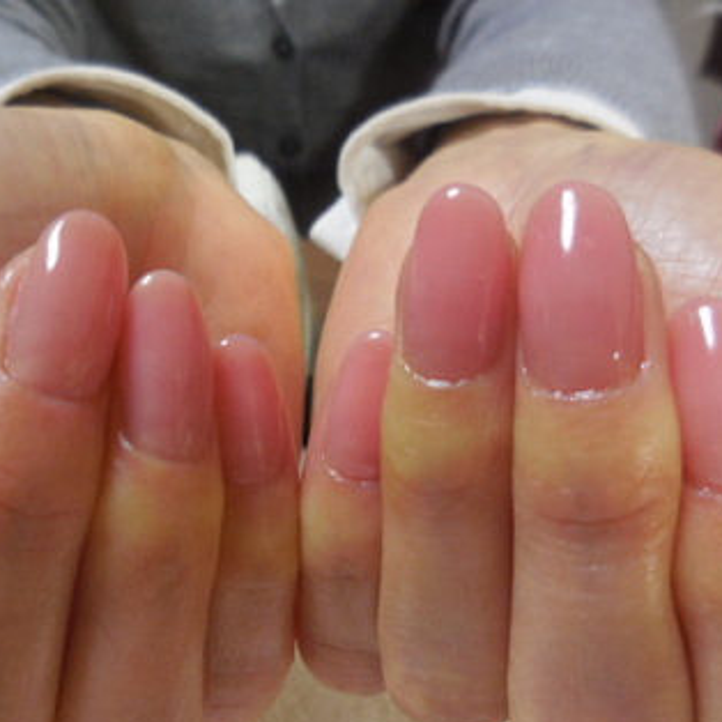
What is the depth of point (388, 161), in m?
0.196
